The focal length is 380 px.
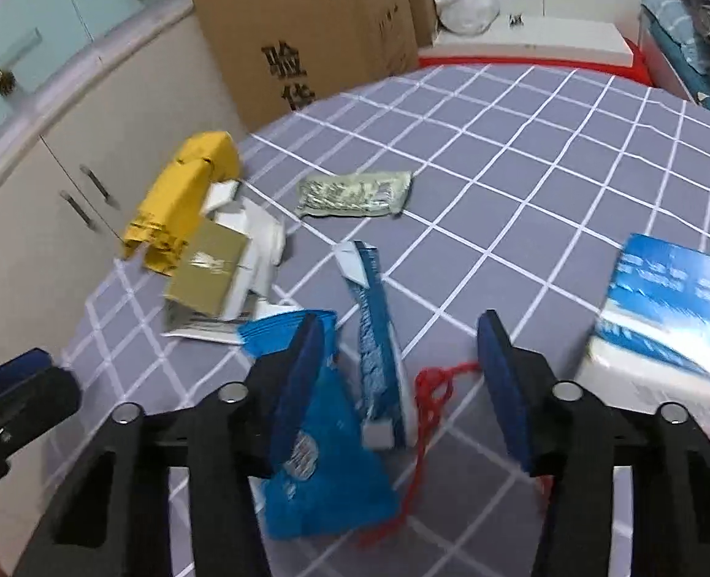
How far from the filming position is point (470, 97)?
24.6cm

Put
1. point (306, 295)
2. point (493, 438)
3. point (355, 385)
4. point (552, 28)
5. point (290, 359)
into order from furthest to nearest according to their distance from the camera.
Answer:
point (552, 28), point (306, 295), point (355, 385), point (493, 438), point (290, 359)

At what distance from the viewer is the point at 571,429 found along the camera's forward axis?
65 millimetres

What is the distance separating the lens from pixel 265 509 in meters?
0.134

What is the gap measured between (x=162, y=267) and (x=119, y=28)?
0.841 m

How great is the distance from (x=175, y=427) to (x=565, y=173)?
8.55 inches

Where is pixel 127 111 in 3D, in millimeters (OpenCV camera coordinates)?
(-520, -357, 661)

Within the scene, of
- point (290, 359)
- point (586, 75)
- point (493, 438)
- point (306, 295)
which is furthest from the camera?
point (586, 75)

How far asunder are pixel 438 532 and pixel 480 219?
149mm

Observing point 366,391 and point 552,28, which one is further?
point 552,28

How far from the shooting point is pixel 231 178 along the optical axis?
0.765 ft

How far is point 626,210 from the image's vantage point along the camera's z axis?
0.160m

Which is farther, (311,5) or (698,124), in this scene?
(311,5)

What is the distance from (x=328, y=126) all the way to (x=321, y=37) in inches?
22.96

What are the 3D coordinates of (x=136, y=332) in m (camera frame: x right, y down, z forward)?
(-0.137, 0.033, 0.209)

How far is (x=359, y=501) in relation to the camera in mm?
128

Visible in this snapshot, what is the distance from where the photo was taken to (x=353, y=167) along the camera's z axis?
0.769ft

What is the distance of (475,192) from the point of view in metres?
0.196

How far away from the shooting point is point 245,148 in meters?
0.285

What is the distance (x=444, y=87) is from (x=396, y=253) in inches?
6.43

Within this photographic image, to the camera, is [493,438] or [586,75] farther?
[586,75]

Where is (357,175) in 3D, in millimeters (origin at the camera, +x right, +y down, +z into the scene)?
(1, -66, 215)

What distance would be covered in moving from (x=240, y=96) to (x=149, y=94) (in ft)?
0.914
